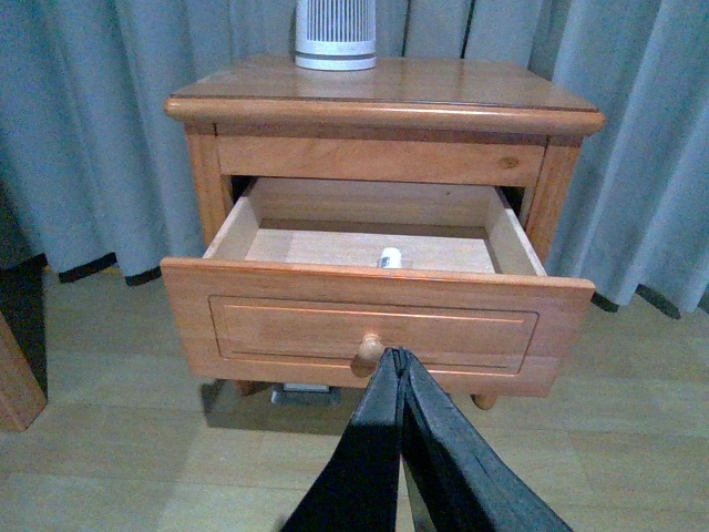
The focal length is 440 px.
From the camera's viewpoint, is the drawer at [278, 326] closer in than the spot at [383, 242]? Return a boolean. true
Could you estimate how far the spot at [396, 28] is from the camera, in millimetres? 758 mm
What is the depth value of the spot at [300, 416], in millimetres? 726 mm
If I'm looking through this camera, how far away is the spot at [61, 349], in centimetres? 82.1 cm
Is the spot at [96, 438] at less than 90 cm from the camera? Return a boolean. true
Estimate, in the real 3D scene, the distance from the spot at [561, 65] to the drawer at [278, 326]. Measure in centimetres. 68.1 cm
